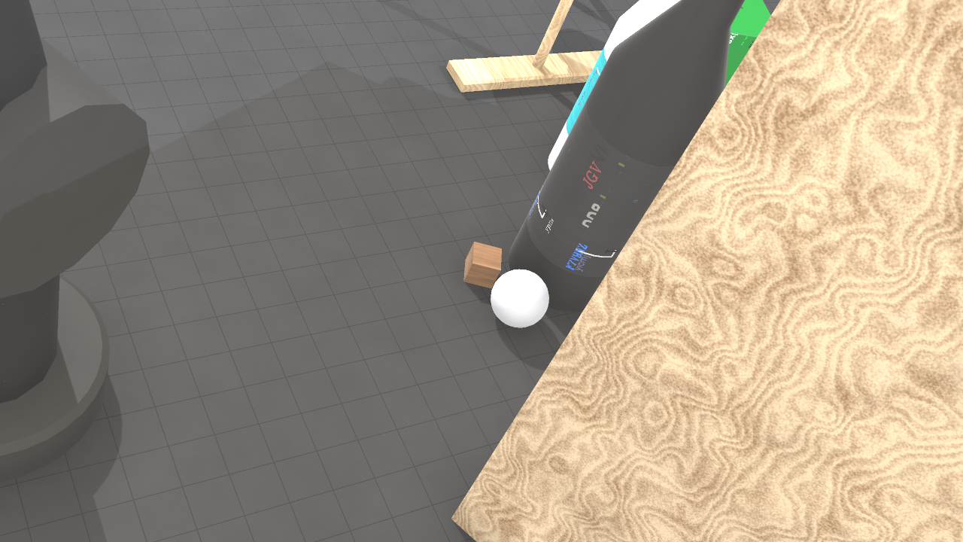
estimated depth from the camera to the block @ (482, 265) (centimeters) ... 73
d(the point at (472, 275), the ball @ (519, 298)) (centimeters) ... 5
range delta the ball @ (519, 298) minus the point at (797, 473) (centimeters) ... 26
